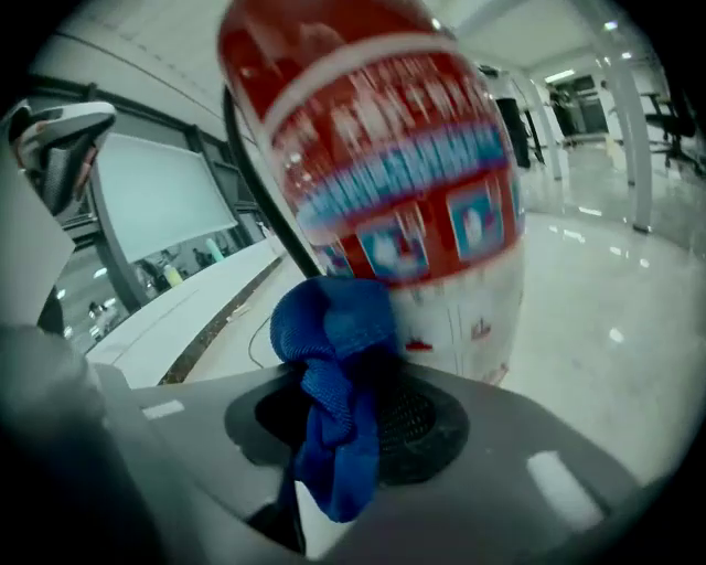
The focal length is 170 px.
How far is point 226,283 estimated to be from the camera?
1.092m

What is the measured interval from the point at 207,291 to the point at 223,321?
0.222m

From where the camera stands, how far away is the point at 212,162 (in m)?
1.637

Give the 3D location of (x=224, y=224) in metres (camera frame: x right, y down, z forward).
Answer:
(-1.598, -0.680, 1.763)

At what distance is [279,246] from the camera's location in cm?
205.9

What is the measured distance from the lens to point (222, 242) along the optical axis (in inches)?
65.58

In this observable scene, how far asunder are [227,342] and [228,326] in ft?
0.612

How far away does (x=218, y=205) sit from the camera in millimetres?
1743

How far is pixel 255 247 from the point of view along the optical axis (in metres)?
1.689

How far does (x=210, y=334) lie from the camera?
2.554 feet

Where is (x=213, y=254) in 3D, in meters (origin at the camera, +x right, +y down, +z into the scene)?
(-1.131, -0.197, 1.140)

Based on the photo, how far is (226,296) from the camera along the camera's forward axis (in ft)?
3.401

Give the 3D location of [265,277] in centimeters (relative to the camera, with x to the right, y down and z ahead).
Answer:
(-88.0, -0.8, 160.5)

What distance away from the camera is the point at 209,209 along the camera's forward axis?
5.111ft

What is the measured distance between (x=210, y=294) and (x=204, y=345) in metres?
0.354
